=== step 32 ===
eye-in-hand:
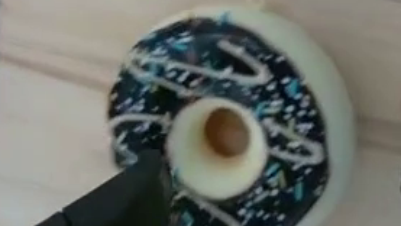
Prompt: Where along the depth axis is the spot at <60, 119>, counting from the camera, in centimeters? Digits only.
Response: 19.8

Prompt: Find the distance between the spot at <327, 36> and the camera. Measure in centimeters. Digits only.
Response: 15.4

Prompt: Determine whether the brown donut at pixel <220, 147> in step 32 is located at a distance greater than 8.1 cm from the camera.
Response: Yep.

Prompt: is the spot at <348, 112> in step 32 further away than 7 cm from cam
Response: Yep.

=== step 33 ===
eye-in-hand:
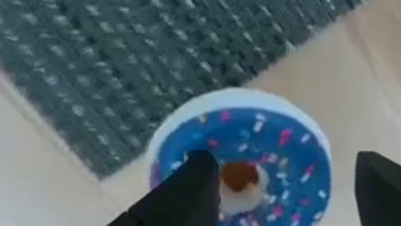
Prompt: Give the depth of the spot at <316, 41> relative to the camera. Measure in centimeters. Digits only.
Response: 11.9

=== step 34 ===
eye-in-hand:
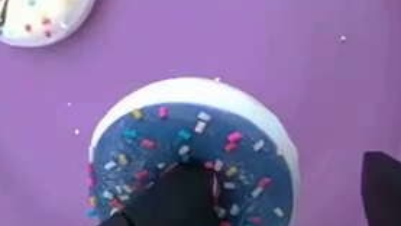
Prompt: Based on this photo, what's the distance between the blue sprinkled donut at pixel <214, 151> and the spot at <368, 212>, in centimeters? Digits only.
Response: 3.6

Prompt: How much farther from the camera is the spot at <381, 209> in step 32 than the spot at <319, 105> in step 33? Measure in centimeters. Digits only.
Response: 3.2

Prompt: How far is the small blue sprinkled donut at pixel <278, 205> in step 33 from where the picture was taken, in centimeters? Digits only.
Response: 11.3

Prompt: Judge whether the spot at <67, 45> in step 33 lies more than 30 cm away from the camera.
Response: Nope.

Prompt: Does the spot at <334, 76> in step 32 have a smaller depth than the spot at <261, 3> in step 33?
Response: Nope.

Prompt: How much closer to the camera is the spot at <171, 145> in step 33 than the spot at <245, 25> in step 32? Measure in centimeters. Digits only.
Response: 2.5

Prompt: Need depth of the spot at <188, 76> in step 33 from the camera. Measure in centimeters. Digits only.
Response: 12.5

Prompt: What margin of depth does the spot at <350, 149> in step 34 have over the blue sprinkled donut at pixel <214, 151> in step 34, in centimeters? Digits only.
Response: 4.3

